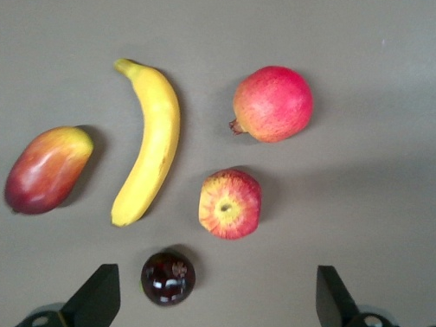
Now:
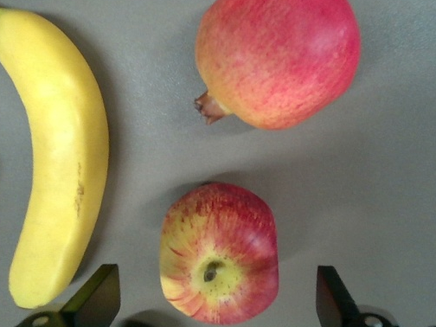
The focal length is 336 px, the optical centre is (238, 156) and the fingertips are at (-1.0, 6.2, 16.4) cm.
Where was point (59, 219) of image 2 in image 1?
[149, 174]
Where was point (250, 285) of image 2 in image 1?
[243, 216]
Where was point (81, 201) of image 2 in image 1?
[162, 167]
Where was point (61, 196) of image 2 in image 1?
[153, 162]
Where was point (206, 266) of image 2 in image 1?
[222, 205]
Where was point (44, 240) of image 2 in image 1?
[139, 185]
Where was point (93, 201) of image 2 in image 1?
[166, 169]
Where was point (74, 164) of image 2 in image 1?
[163, 146]
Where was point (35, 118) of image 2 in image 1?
[148, 121]
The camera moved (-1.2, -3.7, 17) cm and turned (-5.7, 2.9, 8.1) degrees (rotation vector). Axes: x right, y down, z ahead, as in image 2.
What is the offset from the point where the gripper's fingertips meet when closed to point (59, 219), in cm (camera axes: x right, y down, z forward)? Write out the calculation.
Same point in image 1: (149, 174)
Lens distortion: small
Without the rotation = (149, 174) rotated by (5.7, -2.9, -8.1) degrees = (132, 154)
Shift in x = 132 - 59 = 73 px
Pixels from centre = 132 - 238 = -106 px
Depth = (focal length * move right - pixels from centre * move ahead) / shift = (336 * (-1.2) - (-106) * 17) / 73 = (-403.2 - (-1802)) / 73 = 1398.8 / 73 = 19.2 cm
Right of the camera ~ -10.4 cm
Down from the camera ~ 3.6 cm
Offset = (right, down, depth) - fingertips = (-10.4, 3.6, 19.2) - (-1.0, 6.2, 16.4) = (-9.4, -2.6, 2.8) cm
Would closing now pinch that exact spot? no
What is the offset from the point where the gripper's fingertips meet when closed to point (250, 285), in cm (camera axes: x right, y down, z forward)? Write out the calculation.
Same point in image 1: (243, 216)
Lens distortion: small
Without the rotation = (243, 216) rotated by (5.7, -2.9, -8.1) degrees = (232, 182)
Shift in y = 182 - 285 = -103 px
Pixels from centre = 182 - 156 = 26 px
Depth = (focal length * move down - pixels from centre * move ahead) / shift = (336 * (-3.7) - 26 * 17) / (-103) = (-1243.2 - 442) / (-103) = -1685.2 / (-103) = 16.4 cm
Right of the camera = (x - centre x) * depth / focal length = (250 - 238) * 16.4 / 336 = 0.6 cm
Down from the camera = (y - centre y) * depth / focal length = (285 - 156) * 16.4 / 336 = 6.3 cm
Offset = (right, down, depth) - fingertips = (0.6, 6.3, 16.4) - (-1.0, 6.2, 16.4) = (1.6, 0.1, 0.0) cm
Would closing now pinch that exact spot? yes
